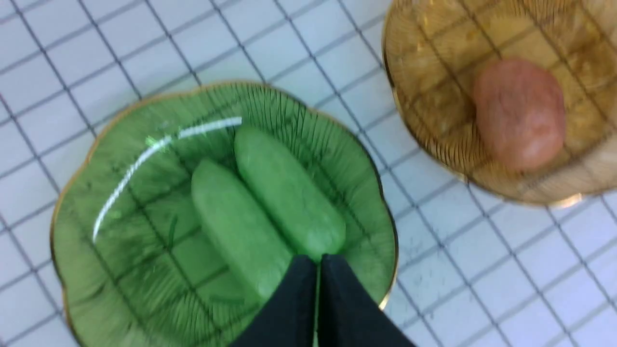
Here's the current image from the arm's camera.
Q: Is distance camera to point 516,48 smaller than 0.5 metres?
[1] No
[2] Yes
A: 2
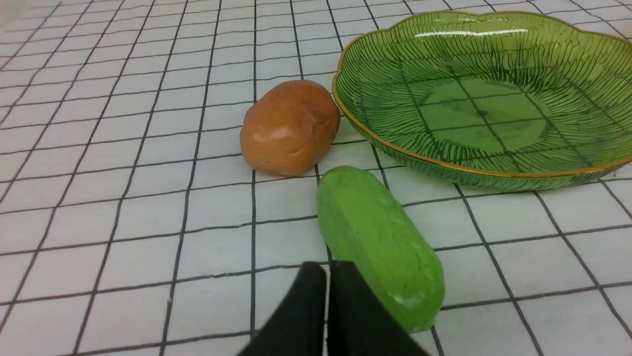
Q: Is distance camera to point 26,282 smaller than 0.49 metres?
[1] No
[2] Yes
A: 2
